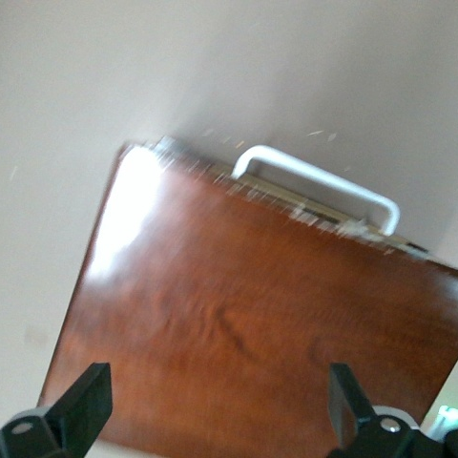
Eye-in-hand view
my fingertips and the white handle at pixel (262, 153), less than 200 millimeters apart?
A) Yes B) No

B) No

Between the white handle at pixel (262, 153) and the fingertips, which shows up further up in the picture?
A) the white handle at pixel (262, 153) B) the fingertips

A) the white handle at pixel (262, 153)

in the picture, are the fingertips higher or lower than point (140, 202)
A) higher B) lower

B) lower

